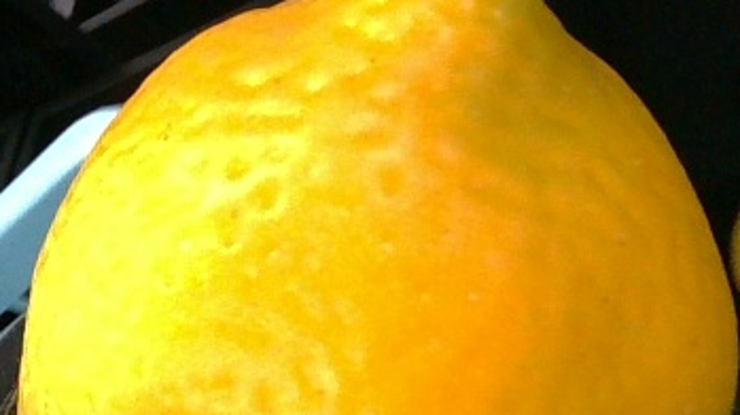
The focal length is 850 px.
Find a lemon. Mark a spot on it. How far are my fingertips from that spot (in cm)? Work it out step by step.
Where the fingertips would meet: at (336, 326), depth: about 10.0 cm
Lemon: at (376, 297), depth: about 5.8 cm
Ahead = object depth - fingertip depth = 5.8 - 10.0 = -4.2 cm
Right of the fingertips: about -0.1 cm
Down from the fingertips: about -1.1 cm
Straight-line distance = sqrt(ahead^2 + right^2 + down^2) = sqrt((-4.2)^2 + (-0.1)^2 + (-1.1)^2) = 4.3 cm
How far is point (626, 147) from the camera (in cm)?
6.9
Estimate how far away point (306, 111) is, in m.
0.06
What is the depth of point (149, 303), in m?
0.06
